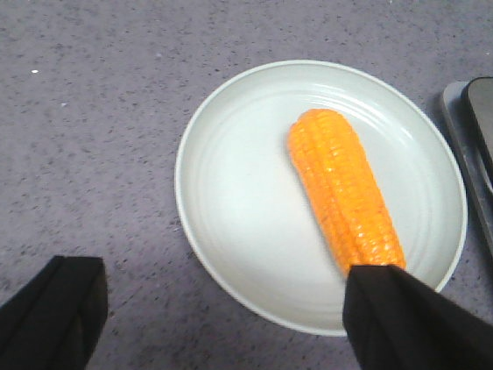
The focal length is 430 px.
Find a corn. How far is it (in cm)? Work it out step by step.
Location: (342, 199)
Endpoints: (311, 208), (376, 181)
Apparent size = sqrt((376 - 311)^2 + (208 - 181)^2) = 70 px
Actual size ≈ 4.5 cm
Depth = focal length * actual size / apparent size = 430 * 4.5 / 70 = 27.6 cm
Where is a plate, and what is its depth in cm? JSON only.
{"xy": [221, 228], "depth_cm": 28.6}
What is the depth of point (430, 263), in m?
0.28
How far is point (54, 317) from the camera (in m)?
0.08
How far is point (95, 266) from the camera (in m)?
0.10
